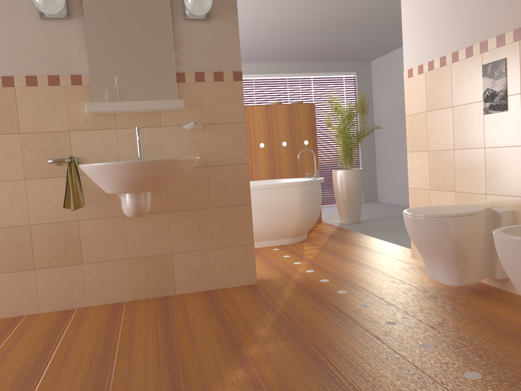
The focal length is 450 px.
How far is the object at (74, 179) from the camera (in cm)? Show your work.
Edge pixels: (72, 156), (67, 208)
True size ≈ 29.7 cm
Apparent size = √((72 − 67)² + (208 − 156)²) = 52 px
Depth = focal length × true size ÷ apparent size = 450 × 29.7 ÷ 52 = 257.0 cm
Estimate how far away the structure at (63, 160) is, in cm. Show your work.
Edge pixels: (47, 163), (80, 160)
True size ≈ 18.6 cm
Apparent size = √((80 − 47)² + (163 − 160)²) = 33 px
Depth = focal length × true size ÷ apparent size = 450 × 18.6 ÷ 33 = 253.6 cm
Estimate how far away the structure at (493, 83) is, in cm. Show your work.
Edge pixels: (494, 61), (495, 112)
True size ≈ 28.1 cm
Apparent size = √((495 − 494)² + (112 − 61)²) = 51 px
Depth = focal length × true size ÷ apparent size = 450 × 28.1 ÷ 51 = 247.9 cm
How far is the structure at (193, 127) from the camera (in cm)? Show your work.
Edge pixels: (183, 126), (202, 124)
True size ≈ 12.0 cm
Apparent size = √((202 − 183)² + (126 − 124)²) = 19 px
Depth = focal length × true size ÷ apparent size = 450 × 12.0 ÷ 19 = 284.2 cm
